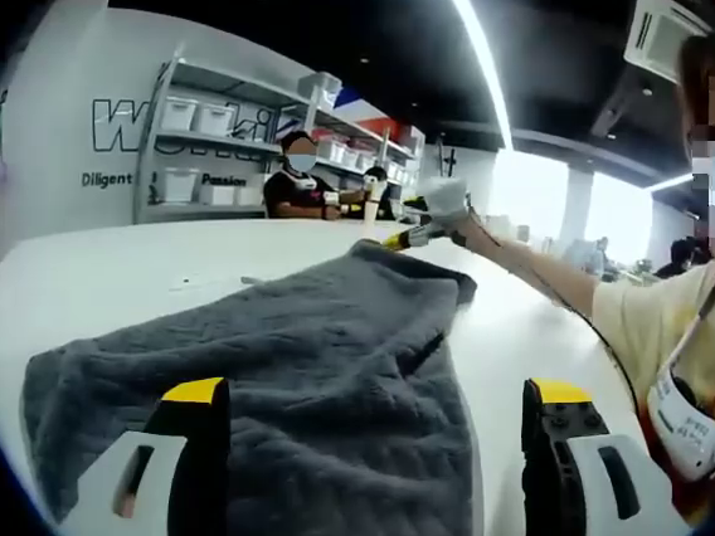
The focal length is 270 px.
Tell which is farther away: pixel (x=373, y=495) or pixel (x=271, y=126).
Answer:
pixel (x=271, y=126)
Find the distance between pixel (x=560, y=357) and the camera. Round it.
Answer:
10 inches
Which has the lower depth value, pixel (x=472, y=284) or pixel (x=242, y=313)?
Answer:
pixel (x=242, y=313)
please estimate depth for pixel (x=309, y=419)
Round it.
Answer:
6 inches
Are the camera and pixel (x=214, y=188) separated by more than 100 inches? Return a boolean.
Answer:
false
